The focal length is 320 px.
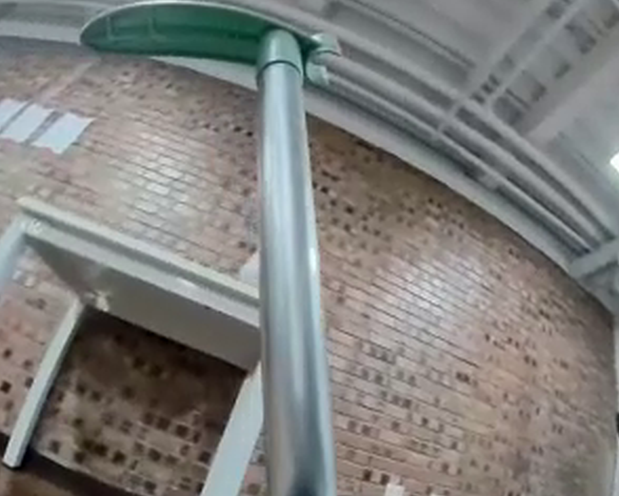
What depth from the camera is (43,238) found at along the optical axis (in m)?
0.64

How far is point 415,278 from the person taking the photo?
1664 mm

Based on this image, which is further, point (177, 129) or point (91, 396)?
point (177, 129)

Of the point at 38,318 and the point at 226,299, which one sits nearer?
the point at 226,299

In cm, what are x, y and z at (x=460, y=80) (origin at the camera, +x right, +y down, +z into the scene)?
(102.6, -120.2, 212.5)

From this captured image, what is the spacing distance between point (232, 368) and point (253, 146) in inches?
47.80

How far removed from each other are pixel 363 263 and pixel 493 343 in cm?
89.7

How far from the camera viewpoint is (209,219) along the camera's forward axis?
4.774ft

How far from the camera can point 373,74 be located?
1891 millimetres

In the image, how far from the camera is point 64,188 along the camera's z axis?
1.31 metres

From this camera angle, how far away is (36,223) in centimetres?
64.6

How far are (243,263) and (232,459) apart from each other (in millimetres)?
956

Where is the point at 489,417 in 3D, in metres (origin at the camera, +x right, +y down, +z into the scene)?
(0.970, 0.826, 1.383)

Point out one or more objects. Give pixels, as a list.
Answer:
- teal grip [196,28]

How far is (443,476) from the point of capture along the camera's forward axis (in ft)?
3.77

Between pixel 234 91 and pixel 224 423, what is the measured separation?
6.280ft

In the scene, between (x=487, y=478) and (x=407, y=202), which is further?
(x=407, y=202)

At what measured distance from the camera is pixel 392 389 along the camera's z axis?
4.267 feet
